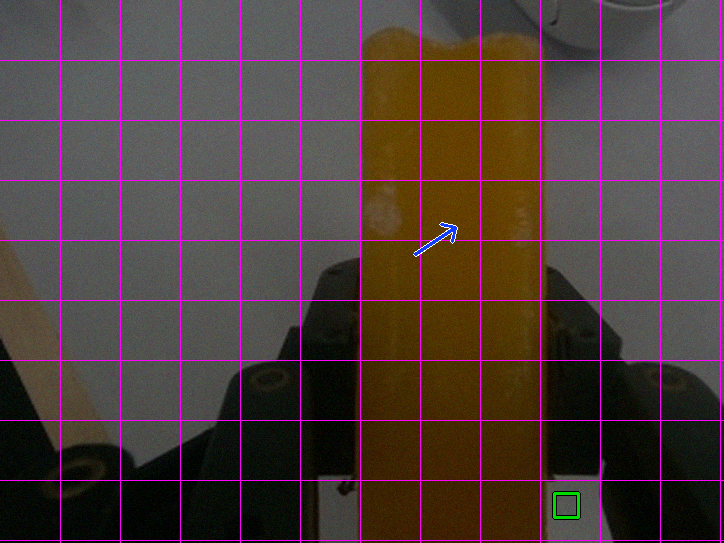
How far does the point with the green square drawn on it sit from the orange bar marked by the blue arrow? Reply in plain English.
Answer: roughly 170 millimetres
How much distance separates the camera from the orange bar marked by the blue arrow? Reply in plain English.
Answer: It's 76 millimetres away.
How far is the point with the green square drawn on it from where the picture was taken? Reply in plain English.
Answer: It's roughly 193 millimetres from the lens.
